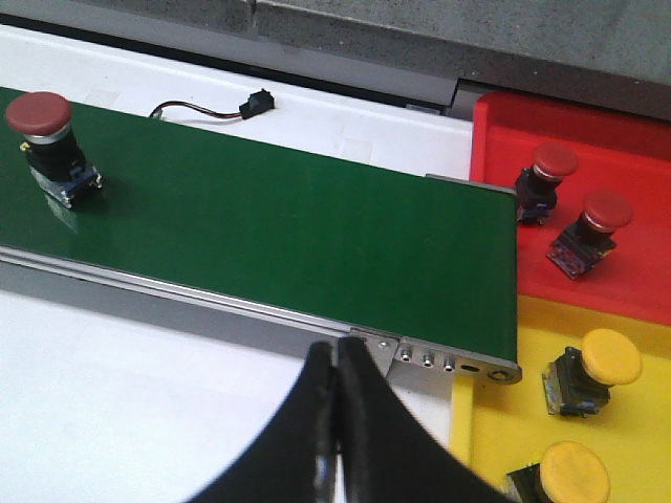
If the yellow button at x=574, y=476 were slid straight toward the red button at x=38, y=114, would it move left or right across the image?
A. left
B. right
A.
To drag a cursor across this photo from the yellow button at x=574, y=476 to the red button at x=38, y=114, which way would you move the mouse, right or left?
A. right
B. left
B.
Moving the yellow tray at x=504, y=429 away from the photo's centre by pulling: which side is the puller on, right or left?
A. left
B. right
B.
Should a rope on the yellow tray at x=504, y=429 be pulled rightwards to centre it in the frame?
A. yes
B. no
B.
